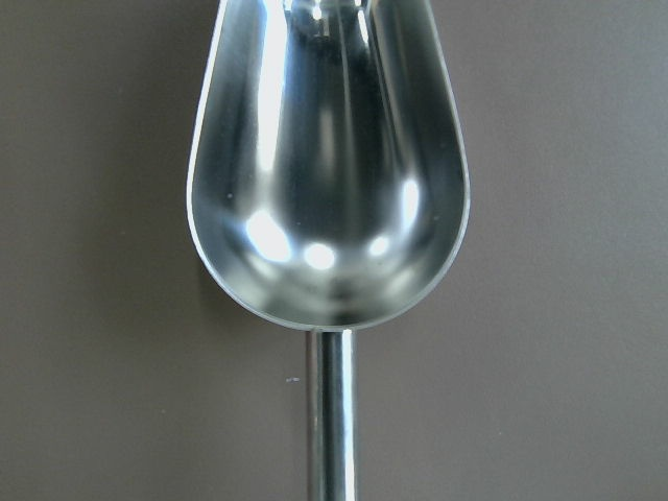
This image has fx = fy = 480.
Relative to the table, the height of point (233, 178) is 0.7 inches.
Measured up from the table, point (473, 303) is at 0.0 inches.
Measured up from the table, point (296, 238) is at 0.7 inches.
